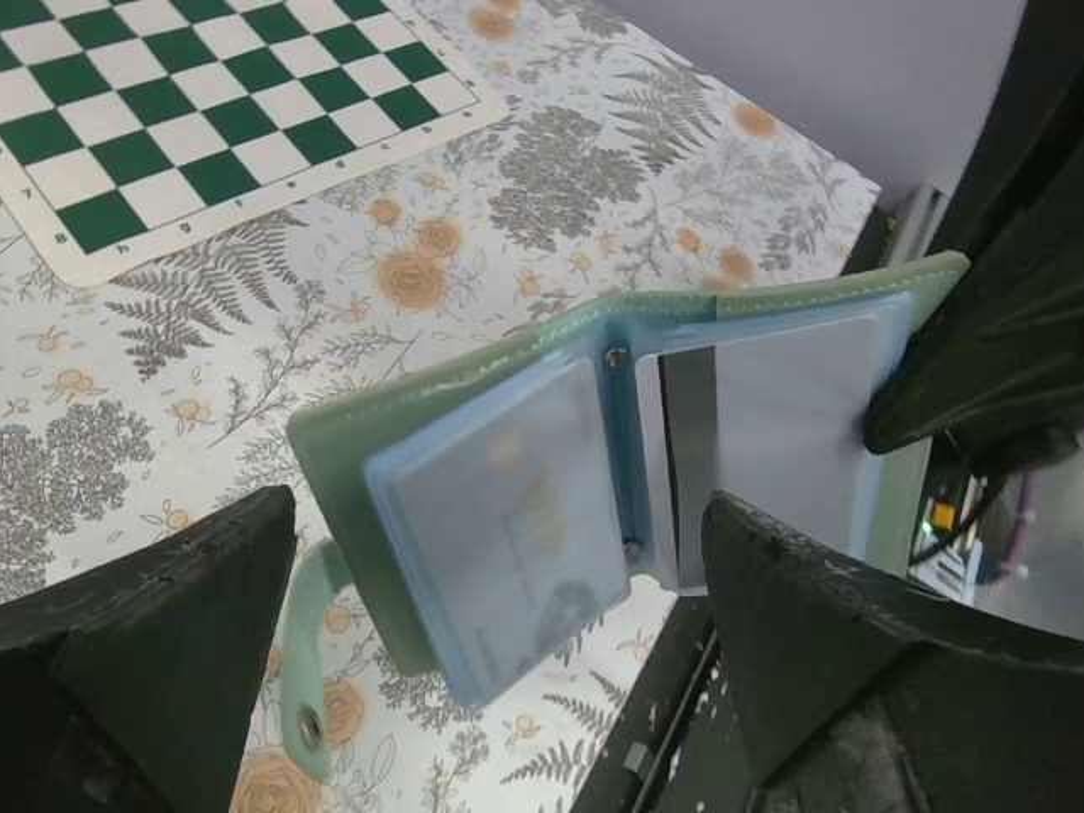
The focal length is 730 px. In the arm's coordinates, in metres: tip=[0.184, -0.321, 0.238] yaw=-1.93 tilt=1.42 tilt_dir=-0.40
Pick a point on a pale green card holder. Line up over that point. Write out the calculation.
Pale green card holder: at (358, 424)
Spot straight below the gripper: (473, 536)
Error right in the picture ≈ -0.029 m
Error up in the picture ≈ 0.016 m
Picture right, in the arm's axes = (cos(yaw), sin(yaw)) = (cos(-1.93), sin(-1.93)) = (-0.352, -0.936)
Picture up, in the arm's axes = (-sin(yaw), cos(yaw)) = (0.936, -0.352)
Move = error right × picture right + error up × picture up = -0.029 × (-0.352, -0.936) + 0.016 × (0.936, -0.352) = (0.025, 0.022) m
Goal = tip + move = (0.184, -0.321) + (0.025, 0.022) = (0.209, -0.299) m
Length of the move = √(0.025² + 0.022²) = 0.033 m
Lined up before the move (within 0.02 m)? 0.033 ≥ 0.02, so no
